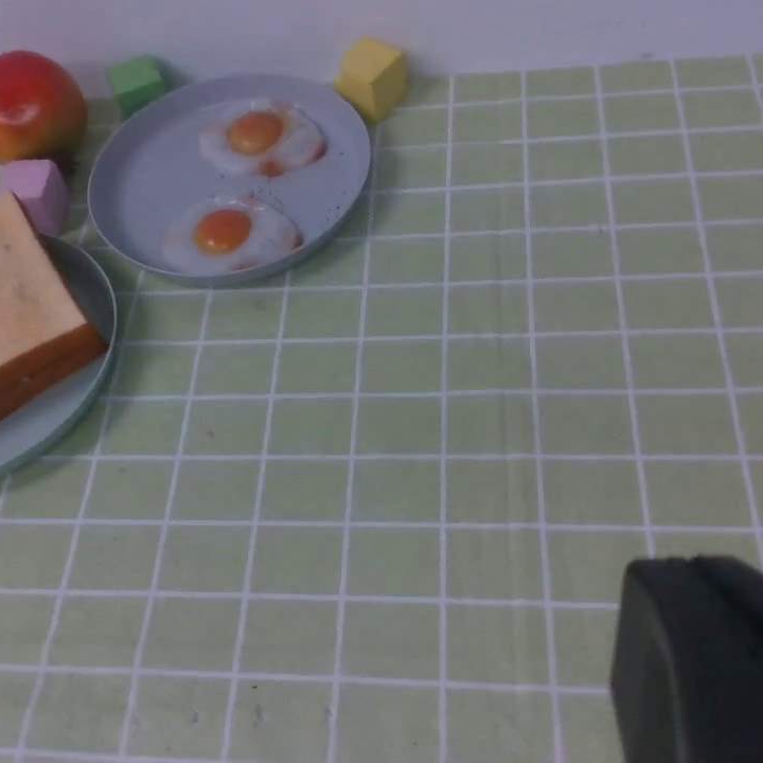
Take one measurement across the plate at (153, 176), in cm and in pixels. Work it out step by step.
Actual span ~ 18.8 cm
Edge pixels: (91, 218), (371, 143)
Span in the image = sqrt((371 - 91)**2 + (218 - 143)**2) = 290 px
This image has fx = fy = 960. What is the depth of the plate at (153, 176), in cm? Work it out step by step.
Distance = focal length * actual span / span in the image = 960 * 18.8 / 290 = 62.2 cm
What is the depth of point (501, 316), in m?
0.541
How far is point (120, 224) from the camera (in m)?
0.631
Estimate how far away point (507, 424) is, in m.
0.500
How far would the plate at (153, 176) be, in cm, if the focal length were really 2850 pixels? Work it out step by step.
Distance = focal length * actual span / span in the image = 2850 * 18.8 / 290 = 184.8 cm
